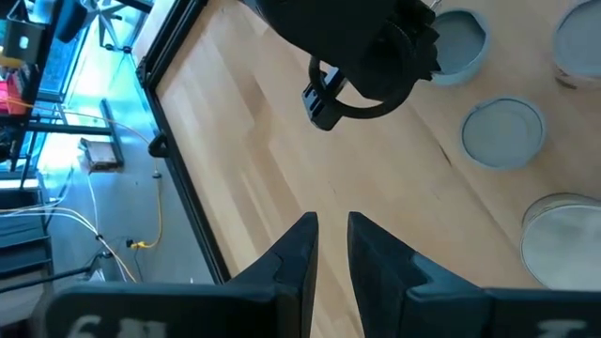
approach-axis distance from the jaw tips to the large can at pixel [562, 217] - 8.7 centimeters
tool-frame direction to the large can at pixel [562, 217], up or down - down
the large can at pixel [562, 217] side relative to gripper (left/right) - right
